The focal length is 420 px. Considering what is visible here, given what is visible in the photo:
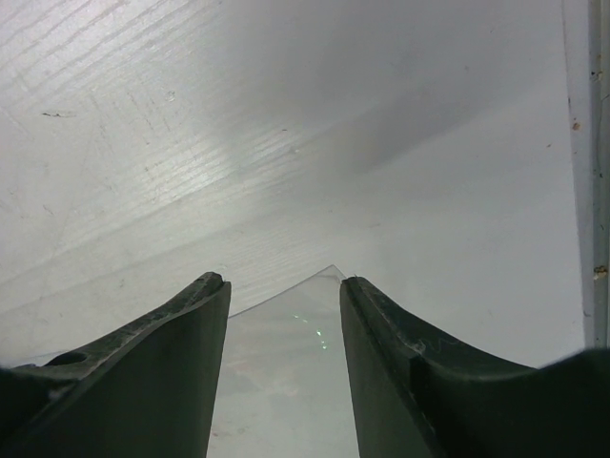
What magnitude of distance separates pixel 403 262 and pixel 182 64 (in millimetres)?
135

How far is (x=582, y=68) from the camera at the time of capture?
0.556 ft

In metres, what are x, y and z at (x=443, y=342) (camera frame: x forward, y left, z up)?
(0.084, -0.028, -0.023)

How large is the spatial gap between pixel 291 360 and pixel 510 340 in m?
0.134

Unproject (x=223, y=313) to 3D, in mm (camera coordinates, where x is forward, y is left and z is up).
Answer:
(138, 27, -28)

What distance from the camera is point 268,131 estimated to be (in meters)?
0.161

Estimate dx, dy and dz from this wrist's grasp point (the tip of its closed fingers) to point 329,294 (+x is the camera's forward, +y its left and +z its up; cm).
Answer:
(7.1, -2.1, -1.7)

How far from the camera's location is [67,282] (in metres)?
0.206

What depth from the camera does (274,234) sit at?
193mm

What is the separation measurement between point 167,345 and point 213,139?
100 mm

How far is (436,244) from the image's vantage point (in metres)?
0.202

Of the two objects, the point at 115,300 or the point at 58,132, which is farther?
the point at 115,300

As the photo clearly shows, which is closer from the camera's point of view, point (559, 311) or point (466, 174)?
point (466, 174)

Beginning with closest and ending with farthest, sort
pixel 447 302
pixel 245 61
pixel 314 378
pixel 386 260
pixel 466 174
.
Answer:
pixel 245 61, pixel 466 174, pixel 386 260, pixel 447 302, pixel 314 378

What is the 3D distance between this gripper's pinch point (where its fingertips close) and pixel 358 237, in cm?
6.0

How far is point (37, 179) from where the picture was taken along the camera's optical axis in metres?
0.168

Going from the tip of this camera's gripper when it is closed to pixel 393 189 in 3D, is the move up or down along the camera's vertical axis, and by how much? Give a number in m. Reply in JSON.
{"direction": "up", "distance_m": 0.035}

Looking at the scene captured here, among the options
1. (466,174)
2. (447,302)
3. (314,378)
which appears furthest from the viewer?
(314,378)

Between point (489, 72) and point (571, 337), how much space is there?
186 millimetres

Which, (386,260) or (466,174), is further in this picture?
(386,260)

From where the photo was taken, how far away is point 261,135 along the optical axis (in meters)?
0.162

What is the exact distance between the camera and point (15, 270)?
7.83 inches

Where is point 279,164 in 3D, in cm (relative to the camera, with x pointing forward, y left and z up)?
(17.0, 1.0, 2.6)

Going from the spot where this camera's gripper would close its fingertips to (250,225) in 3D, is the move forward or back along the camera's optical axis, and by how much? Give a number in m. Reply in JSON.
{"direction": "forward", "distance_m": 0.040}

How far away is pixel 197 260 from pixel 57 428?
0.156 metres

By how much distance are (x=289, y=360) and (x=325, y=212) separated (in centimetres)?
11.4

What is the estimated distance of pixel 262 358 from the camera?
253 millimetres
